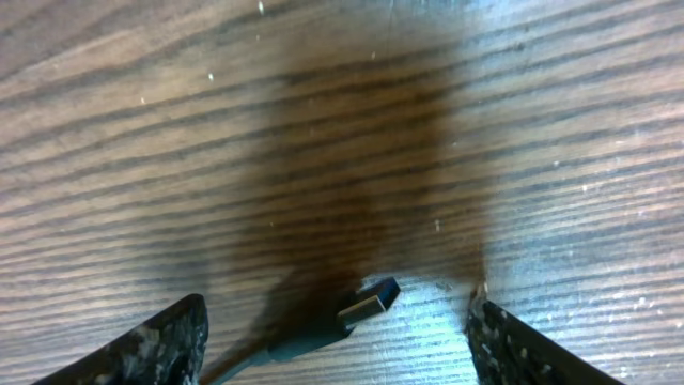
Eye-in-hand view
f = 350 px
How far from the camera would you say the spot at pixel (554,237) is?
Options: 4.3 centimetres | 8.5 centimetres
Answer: 8.5 centimetres
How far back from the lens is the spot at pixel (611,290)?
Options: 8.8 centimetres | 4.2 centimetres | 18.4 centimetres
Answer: 8.8 centimetres
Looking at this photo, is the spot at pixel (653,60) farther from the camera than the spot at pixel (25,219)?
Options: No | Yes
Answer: No
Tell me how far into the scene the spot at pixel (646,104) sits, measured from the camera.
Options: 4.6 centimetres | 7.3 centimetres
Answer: 7.3 centimetres
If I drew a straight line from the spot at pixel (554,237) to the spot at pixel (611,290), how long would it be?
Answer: 2.2 centimetres
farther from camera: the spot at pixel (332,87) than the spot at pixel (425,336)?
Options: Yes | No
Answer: No
